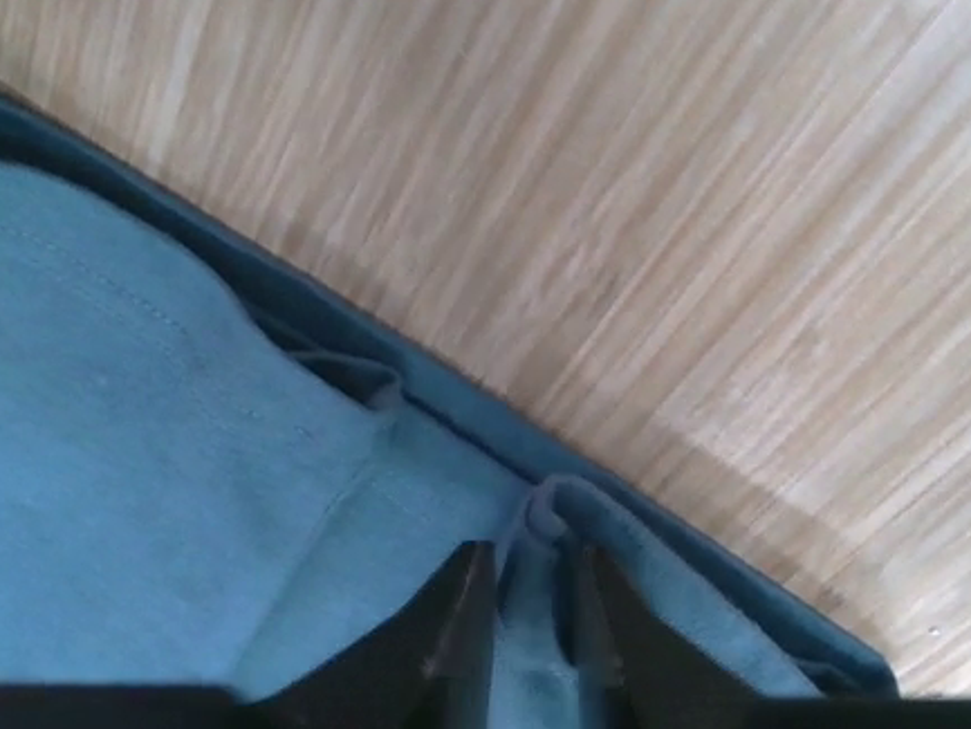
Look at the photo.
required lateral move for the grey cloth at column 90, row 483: left
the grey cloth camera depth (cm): 17.7
